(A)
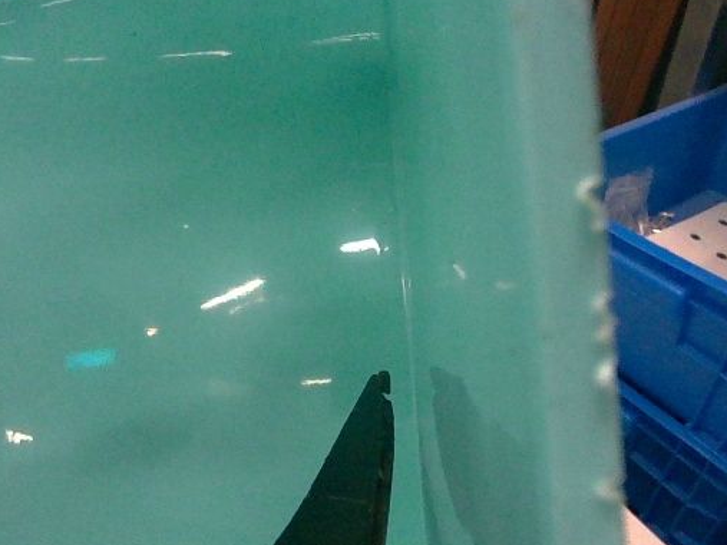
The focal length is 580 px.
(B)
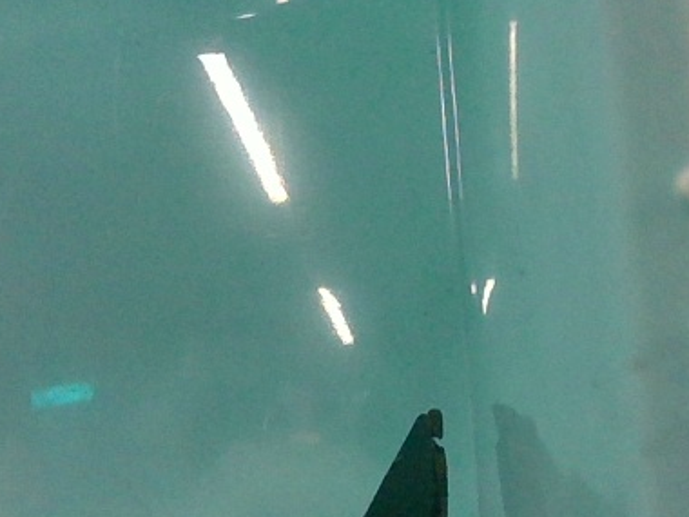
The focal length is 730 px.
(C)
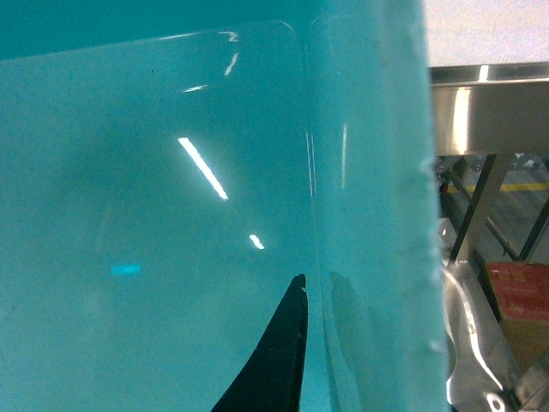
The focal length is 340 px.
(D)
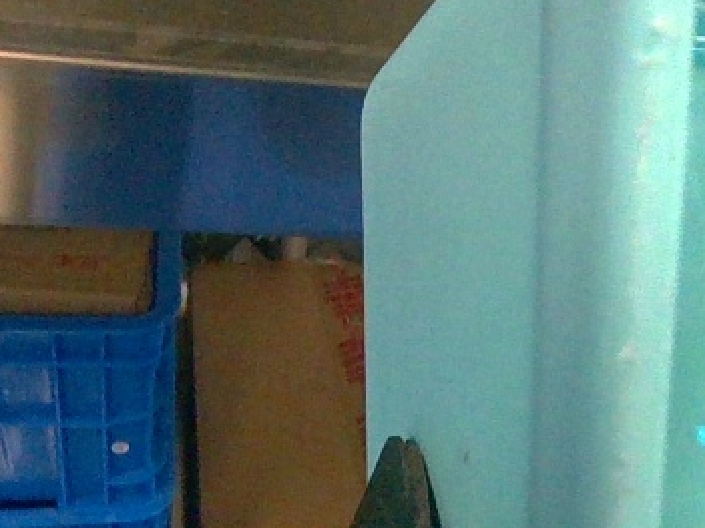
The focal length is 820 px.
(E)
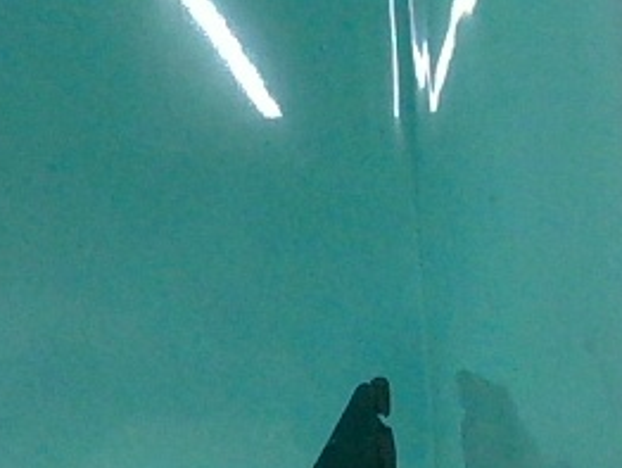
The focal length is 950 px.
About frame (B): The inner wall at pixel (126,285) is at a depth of 16 centimetres.
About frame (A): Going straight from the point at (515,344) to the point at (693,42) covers 74 centimetres.
